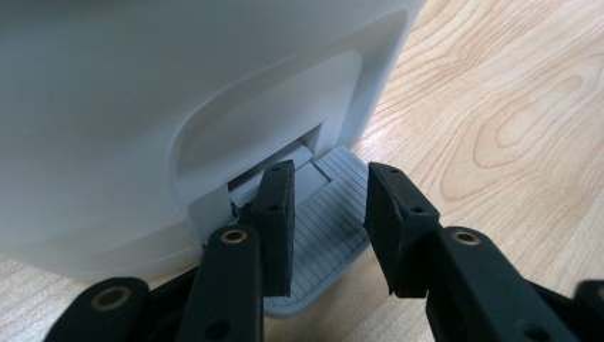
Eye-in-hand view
Q1. point (587, 275) further than 20 cm from cam
A1. No

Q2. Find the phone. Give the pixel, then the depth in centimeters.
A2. No phone in view

Q3. Estimate the real-world distance between point (328, 312) and the ribbed grey pedal at (328, 220). I need it in centimeters.
A3. 3.2 cm

